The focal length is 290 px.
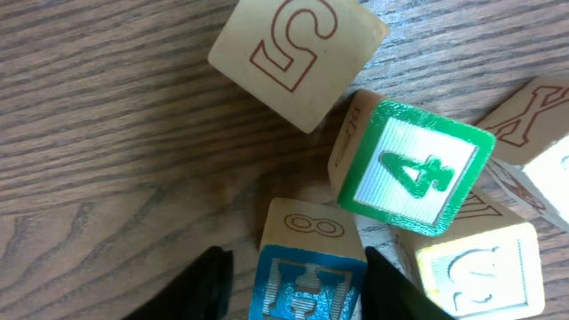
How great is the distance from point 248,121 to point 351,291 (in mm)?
62

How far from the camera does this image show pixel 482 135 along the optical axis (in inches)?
2.57

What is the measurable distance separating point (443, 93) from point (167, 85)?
9.1 centimetres

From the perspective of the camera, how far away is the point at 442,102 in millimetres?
93

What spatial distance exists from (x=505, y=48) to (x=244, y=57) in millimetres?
80

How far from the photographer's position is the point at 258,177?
0.11 metres

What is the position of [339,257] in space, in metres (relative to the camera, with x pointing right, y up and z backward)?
(0.014, -0.026, -0.077)

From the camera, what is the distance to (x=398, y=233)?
9.2cm

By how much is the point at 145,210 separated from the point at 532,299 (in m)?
0.13

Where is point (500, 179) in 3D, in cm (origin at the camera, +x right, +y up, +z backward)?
(6.8, -0.6, -9.0)

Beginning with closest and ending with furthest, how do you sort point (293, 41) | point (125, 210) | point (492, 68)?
point (293, 41) < point (492, 68) < point (125, 210)

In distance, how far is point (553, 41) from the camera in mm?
86

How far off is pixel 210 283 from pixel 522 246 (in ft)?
0.26

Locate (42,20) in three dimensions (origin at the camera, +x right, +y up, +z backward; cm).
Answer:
(-8.1, 4.7, -9.5)

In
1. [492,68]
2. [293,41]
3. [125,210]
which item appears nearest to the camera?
[293,41]

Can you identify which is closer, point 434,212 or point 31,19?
point 434,212

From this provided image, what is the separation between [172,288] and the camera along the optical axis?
0.212 feet

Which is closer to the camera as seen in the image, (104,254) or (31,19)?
(31,19)

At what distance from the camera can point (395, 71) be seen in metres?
0.09

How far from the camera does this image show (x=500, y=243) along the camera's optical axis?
0.07 metres

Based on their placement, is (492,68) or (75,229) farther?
(75,229)

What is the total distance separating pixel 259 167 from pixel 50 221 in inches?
3.63

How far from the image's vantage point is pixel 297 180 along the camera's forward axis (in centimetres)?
10.5
